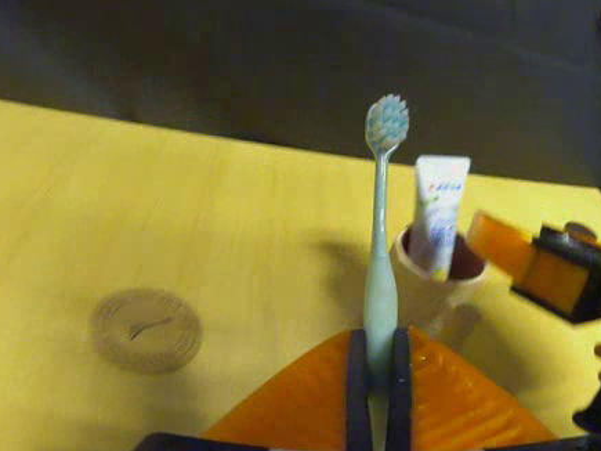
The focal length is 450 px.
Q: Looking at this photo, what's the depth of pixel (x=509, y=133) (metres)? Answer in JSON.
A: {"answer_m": 0.541}
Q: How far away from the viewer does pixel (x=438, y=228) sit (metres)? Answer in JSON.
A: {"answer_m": 0.356}
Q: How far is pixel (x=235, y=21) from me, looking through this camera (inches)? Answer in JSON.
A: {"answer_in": 16.6}
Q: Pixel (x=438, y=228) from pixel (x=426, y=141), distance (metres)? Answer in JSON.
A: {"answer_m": 0.257}
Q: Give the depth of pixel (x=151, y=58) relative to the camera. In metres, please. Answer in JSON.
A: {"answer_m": 0.456}
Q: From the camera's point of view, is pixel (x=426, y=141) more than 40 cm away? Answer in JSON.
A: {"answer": true}
